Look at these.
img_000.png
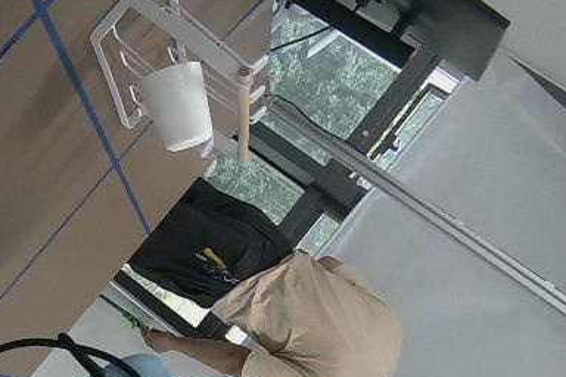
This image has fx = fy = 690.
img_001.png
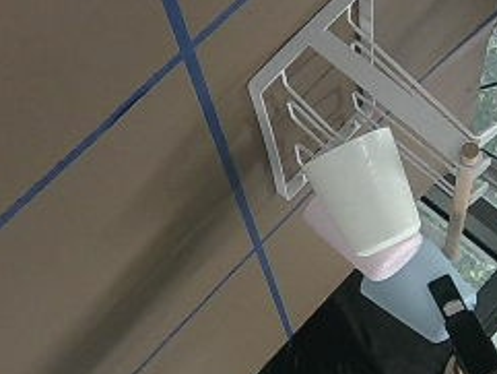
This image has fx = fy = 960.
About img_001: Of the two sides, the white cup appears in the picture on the right.
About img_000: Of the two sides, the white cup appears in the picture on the left.
